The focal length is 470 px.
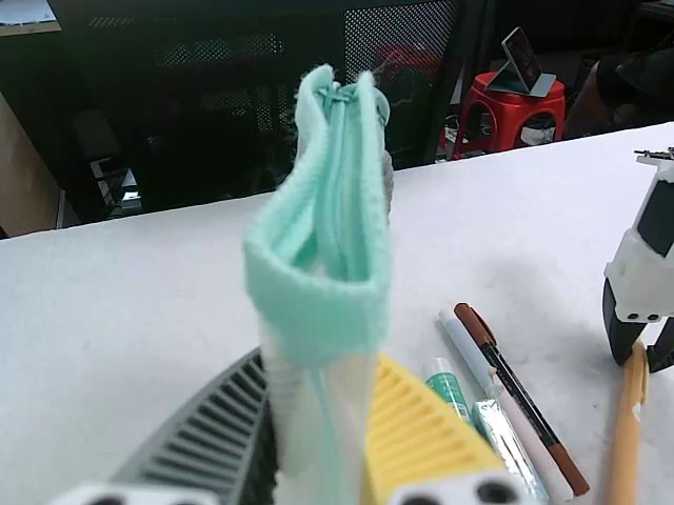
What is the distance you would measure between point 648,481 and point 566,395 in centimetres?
6.0

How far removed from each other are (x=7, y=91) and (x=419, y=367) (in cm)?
129.7

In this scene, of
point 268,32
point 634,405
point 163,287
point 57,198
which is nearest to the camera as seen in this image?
point 634,405

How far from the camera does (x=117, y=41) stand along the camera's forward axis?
466 mm

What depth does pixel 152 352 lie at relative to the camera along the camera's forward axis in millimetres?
324

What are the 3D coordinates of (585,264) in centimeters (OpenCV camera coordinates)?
(20.3, 0.9, 39.2)

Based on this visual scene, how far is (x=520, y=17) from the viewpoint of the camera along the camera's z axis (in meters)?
1.61

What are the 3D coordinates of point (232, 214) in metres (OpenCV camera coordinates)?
(-0.102, -0.038, 0.459)

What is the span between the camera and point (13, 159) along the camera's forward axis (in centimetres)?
106.8

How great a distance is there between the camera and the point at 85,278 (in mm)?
387

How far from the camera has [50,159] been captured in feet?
4.14

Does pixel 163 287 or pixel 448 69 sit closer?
pixel 163 287

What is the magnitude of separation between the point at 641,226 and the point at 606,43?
183.3 cm

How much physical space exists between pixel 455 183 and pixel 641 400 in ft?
0.90

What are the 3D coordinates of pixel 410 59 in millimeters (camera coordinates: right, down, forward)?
(89, -238, 583)

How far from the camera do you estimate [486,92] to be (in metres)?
1.53

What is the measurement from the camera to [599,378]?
30.3 cm

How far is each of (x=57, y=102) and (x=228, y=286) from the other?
1242mm

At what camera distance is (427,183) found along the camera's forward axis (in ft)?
1.64

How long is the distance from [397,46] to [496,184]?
0.21 meters

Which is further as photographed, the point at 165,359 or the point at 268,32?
the point at 268,32

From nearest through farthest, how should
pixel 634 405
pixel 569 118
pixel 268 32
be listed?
pixel 634 405 → pixel 268 32 → pixel 569 118

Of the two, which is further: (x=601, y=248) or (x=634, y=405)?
(x=601, y=248)
